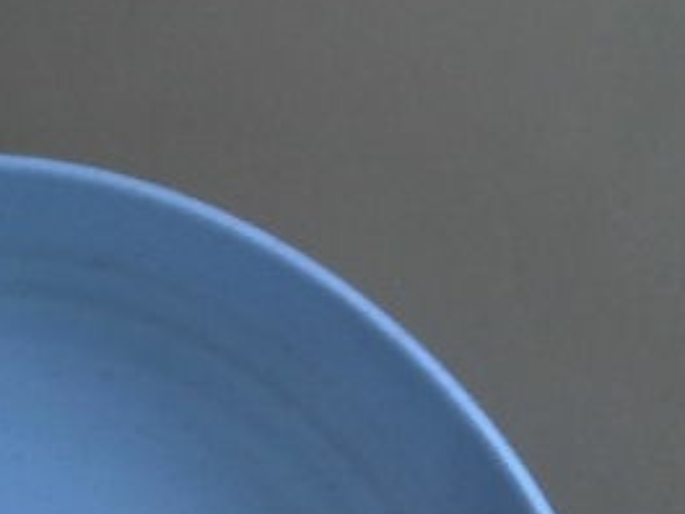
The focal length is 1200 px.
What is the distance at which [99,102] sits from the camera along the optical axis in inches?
8.96

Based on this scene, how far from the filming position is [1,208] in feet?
0.668

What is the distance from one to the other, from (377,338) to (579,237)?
45 mm

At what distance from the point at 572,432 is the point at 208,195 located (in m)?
0.078

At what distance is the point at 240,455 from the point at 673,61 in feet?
0.342

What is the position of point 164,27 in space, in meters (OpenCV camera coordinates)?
(-0.034, -0.044, 0.229)

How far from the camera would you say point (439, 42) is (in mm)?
228

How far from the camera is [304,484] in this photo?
21.2 centimetres

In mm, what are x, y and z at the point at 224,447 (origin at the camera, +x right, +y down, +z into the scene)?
(-21, 34, 215)

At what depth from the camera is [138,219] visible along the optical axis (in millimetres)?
203

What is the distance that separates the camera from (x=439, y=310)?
0.222m

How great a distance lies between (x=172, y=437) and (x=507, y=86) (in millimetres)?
88

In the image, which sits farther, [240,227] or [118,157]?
[118,157]

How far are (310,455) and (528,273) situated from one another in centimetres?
5.1

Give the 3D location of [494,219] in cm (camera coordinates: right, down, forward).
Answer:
(2.7, -0.7, 22.4)

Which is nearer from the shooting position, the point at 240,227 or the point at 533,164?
the point at 240,227

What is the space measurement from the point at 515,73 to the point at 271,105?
0.044 m

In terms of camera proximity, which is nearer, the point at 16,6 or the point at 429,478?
the point at 429,478

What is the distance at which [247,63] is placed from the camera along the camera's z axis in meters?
0.228

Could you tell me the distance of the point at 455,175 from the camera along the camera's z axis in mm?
225

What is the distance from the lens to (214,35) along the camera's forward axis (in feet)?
0.751
